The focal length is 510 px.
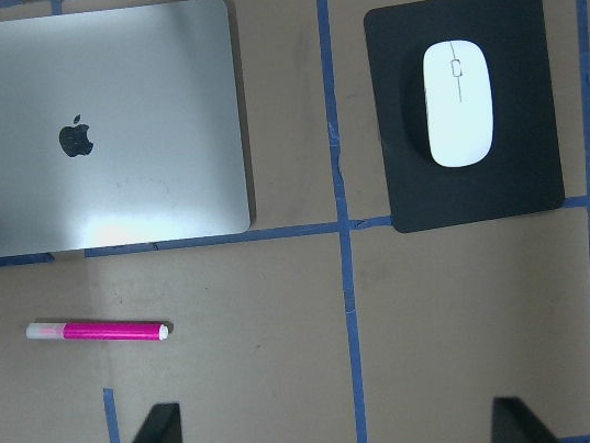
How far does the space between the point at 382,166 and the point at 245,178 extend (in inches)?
5.12

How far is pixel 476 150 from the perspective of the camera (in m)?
0.46

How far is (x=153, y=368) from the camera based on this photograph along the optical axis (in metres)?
0.50

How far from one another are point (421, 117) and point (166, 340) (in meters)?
0.33

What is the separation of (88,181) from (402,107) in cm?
30.2

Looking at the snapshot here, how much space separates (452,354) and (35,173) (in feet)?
1.43

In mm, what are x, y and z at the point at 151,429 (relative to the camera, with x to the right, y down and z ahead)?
(-36, 52, 128)

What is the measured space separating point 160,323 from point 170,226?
96 mm

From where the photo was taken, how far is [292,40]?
473 millimetres

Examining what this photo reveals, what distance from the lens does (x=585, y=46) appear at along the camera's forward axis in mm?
474

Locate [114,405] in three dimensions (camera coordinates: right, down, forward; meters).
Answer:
(-0.179, 0.183, 0.506)

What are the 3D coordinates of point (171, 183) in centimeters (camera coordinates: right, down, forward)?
(-11.5, -3.6, 48.0)

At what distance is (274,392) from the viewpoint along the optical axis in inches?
19.83

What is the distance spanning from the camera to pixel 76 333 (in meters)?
0.49

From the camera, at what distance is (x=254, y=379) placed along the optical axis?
50.2 centimetres

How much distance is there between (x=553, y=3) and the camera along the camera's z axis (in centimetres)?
47.0

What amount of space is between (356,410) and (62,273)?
31.8 centimetres

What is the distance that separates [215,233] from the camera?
1.588ft

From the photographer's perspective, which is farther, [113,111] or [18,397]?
[18,397]
